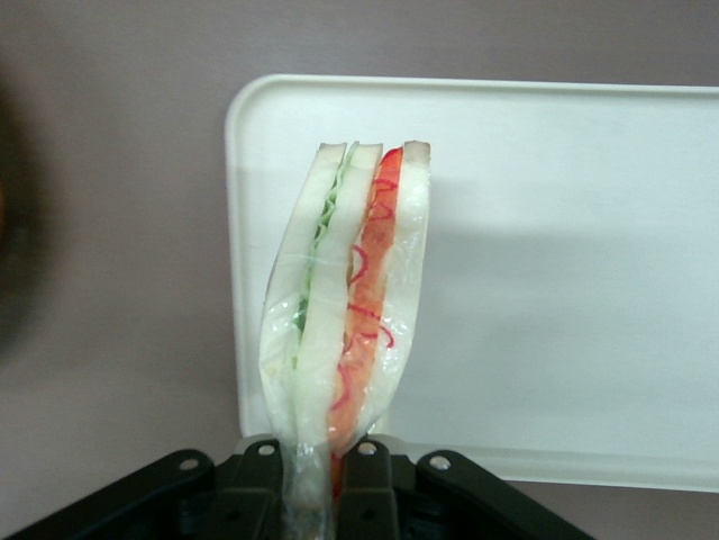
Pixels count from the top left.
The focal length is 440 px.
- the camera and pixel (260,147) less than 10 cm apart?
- no
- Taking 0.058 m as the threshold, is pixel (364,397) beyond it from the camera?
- yes
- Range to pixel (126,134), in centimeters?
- 27.1 cm
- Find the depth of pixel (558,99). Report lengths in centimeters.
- 25.2 cm
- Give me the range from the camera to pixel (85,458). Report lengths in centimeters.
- 34.2 cm
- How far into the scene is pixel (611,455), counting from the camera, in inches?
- 12.4 in
